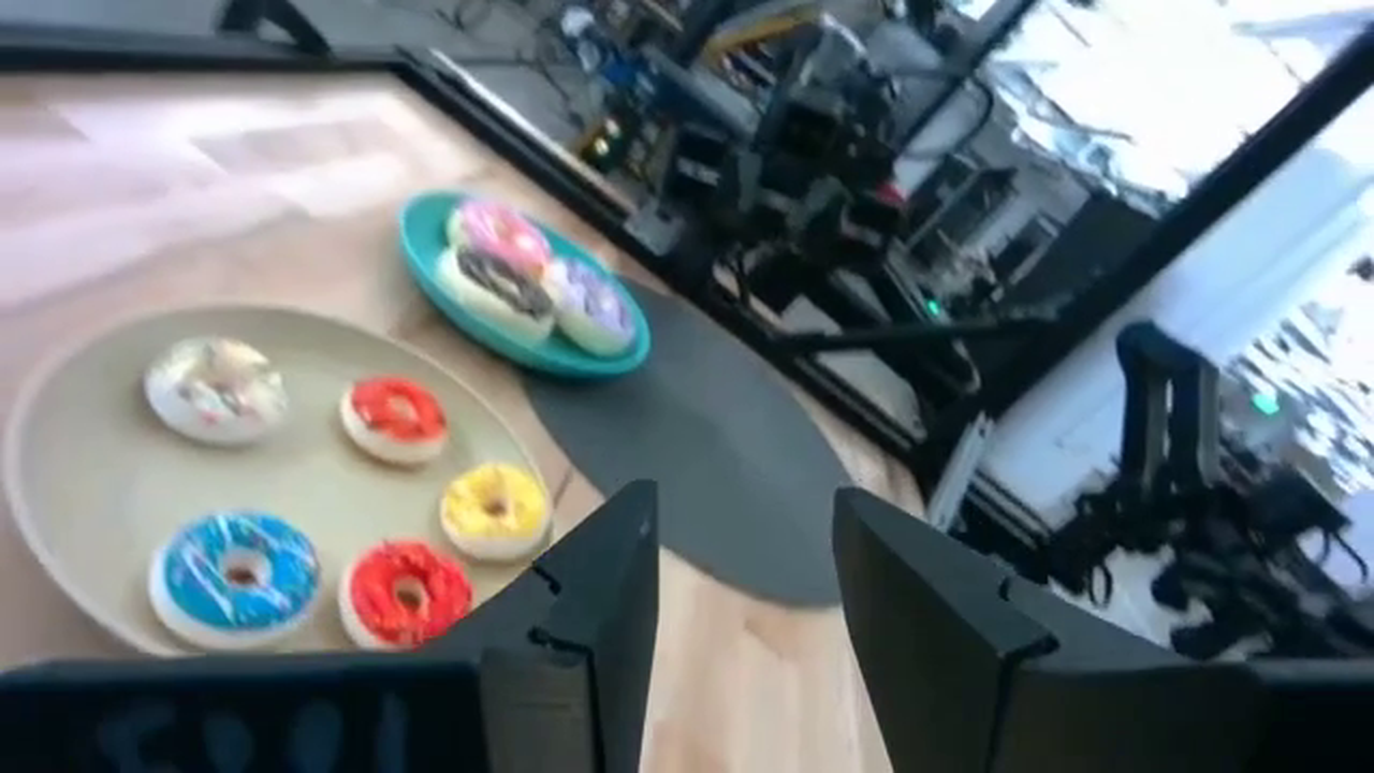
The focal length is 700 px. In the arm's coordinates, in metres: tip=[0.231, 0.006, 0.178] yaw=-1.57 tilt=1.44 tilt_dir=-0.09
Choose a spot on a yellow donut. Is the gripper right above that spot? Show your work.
Yellow donut: pixel (494, 505)
Spot straight below the gripper: below the image
Error right in the image ≈ -0.009 m
Error up in the image ≈ 0.139 m
Image right, in the arm's axes = (cos(yaw), sin(yaw)) = (cos(-1.57), sin(-1.57)) = (0.001, -1.000)
Image up, in the arm's axes = (-sin(yaw), cos(yaw)) = (1.000, 0.001)
Move = error right · image right + error up · image up = -0.009 · (0.001, -1.000) + 0.139 · (1.000, 0.001) = (0.139, 0.009) m
Goal = tip + move = (0.231, 0.006) + (0.139, 0.009) = (0.370, 0.015) m
Length of the move = √(0.139² + 0.009²) = 0.139 m
Lined up (within 0.02 m)? 0.139 ≥ 0.02, so no
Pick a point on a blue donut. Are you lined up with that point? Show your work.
Blue donut: pixel (243, 574)
Spot straight below the gripper: below the image
Error right in the image ≈ -0.071 m
Error up in the image ≈ 0.070 m
Image right, in the arm's axes = (cos(yaw), sin(yaw)) = (cos(-1.57), sin(-1.57)) = (0.001, -1.000)
Image up, in the arm's axes = (-sin(yaw), cos(yaw)) = (1.000, 0.001)
Move = error right · image right + error up · image up = -0.071 · (0.001, -1.000) + 0.070 · (1.000, 0.001) = (0.070, 0.071) m
Goal = tip + move = (0.231, 0.006) + (0.070, 0.071) = (0.301, 0.077) m
Length of the move = √(0.070² + 0.071²) = 0.100 m
Lined up (within 0.02 m)? 0.100 ≥ 0.02, so no
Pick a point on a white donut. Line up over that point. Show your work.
White donut: pixel (215, 387)
Spot straight below the gripper: below the image
Error right in the image ≈ -0.120 m
Error up in the image ≈ 0.138 m
Image right, in the arm's axes = (cos(yaw), sin(yaw)) = (cos(-1.57), sin(-1.57)) = (0.001, -1.000)
Image up, in the arm's axes = (-sin(yaw), cos(yaw)) = (1.000, 0.001)
Move = error right · image right + error up · image up = -0.120 · (0.001, -1.000) + 0.138 · (1.000, 0.001) = (0.138, 0.120) m
Goal = tip + move = (0.231, 0.006) + (0.138, 0.120) = (0.369, 0.126) m
Length of the move = √(0.138² + 0.120²) = 0.183 m
Lined up to begin with (within 0.02 m)? 0.183 ≥ 0.02, so no
